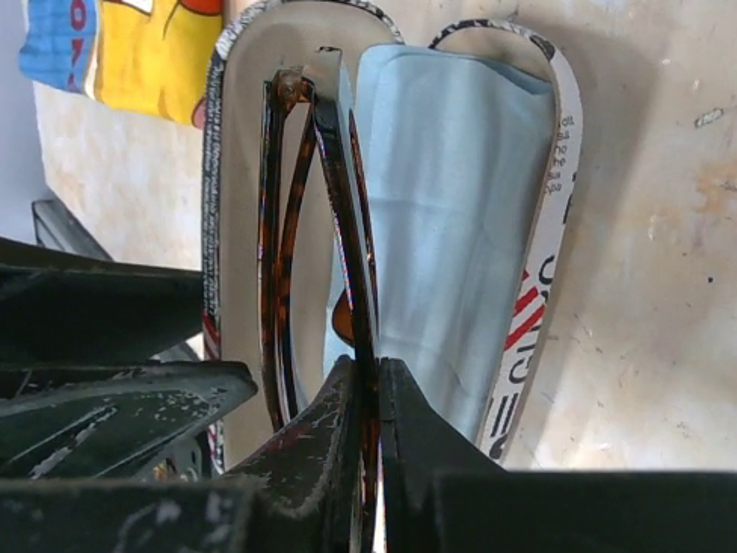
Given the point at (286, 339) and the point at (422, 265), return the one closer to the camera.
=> The point at (286, 339)
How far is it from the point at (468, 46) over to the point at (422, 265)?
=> 2.5 inches
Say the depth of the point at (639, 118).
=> 5.5 inches
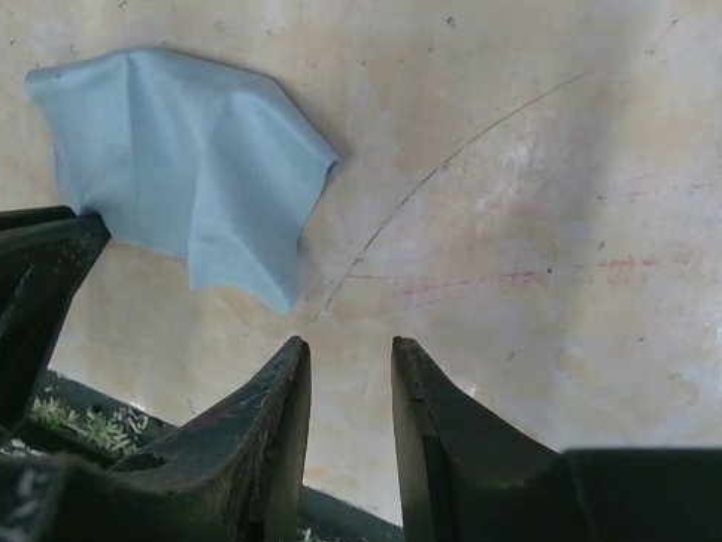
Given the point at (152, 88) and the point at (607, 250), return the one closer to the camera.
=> The point at (607, 250)
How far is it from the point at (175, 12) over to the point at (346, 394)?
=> 5.4 inches
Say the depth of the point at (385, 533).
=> 8.4 inches
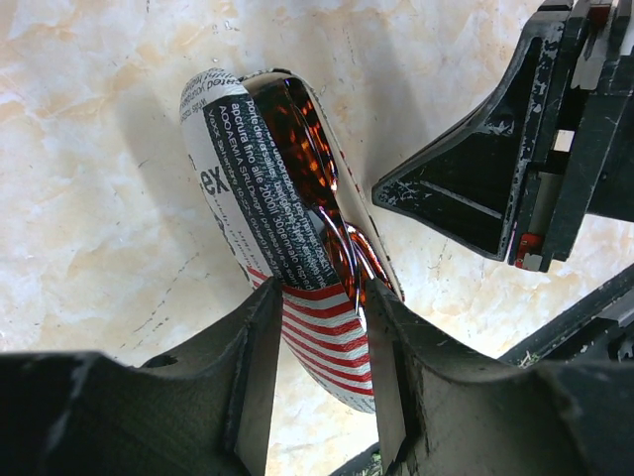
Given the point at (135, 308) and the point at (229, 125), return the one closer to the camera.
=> The point at (229, 125)
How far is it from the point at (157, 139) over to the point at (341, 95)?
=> 4.1 inches
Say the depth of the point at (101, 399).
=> 1.4 inches
